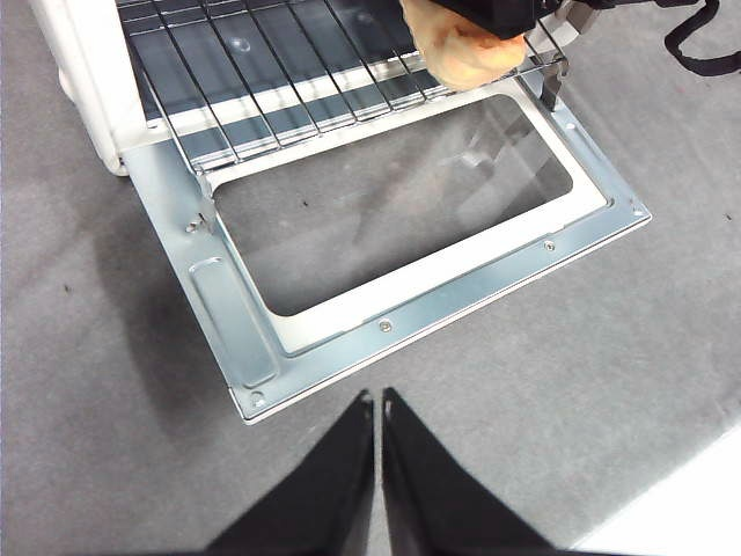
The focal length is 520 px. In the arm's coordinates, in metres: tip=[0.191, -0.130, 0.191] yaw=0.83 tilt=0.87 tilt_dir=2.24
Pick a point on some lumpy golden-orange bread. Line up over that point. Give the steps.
Lumpy golden-orange bread: at (464, 57)
Spot straight below the gripper: (317, 480)
Gap right in the image: about 0.056 m
Gap up in the image: about 0.198 m
Image right, in the arm's axes = (cos(yaw), sin(yaw)) = (cos(0.83), sin(0.83)) = (0.675, 0.738)
Image up, in the arm's axes = (-sin(yaw), cos(yaw)) = (-0.738, 0.675)
Move = gap right * image right + gap up * image up = 0.056 * (0.675, 0.738) + 0.198 * (-0.738, 0.675) = (-0.108, 0.175) m
Goal = tip + move = (0.191, -0.130) + (-0.108, 0.175) = (0.083, 0.045) m
Length of the move = sqrt((-0.108)^2 + 0.175^2) = 0.206 m
Already lined up (within 0.02 m)? 0.206 >= 0.02, so no
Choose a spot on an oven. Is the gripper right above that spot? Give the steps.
Oven: at (340, 203)
Spot straight below the gripper: (317, 480)
Gap right in the image: about 0.004 m
Gap up in the image: about 0.175 m
Image right, in the arm's axes = (cos(yaw), sin(yaw)) = (cos(0.83), sin(0.83)) = (0.675, 0.738)
Image up, in the arm's axes = (-sin(yaw), cos(yaw)) = (-0.738, 0.675)
Move = gap right * image right + gap up * image up = 0.004 * (0.675, 0.738) + 0.175 * (-0.738, 0.675) = (-0.126, 0.121) m
Goal = tip + move = (0.191, -0.130) + (-0.126, 0.121) = (0.065, -0.009) m
Length of the move = sqrt((-0.126)^2 + 0.121^2) = 0.175 m
Lined up (within 0.02 m)? 0.175 >= 0.02, so no
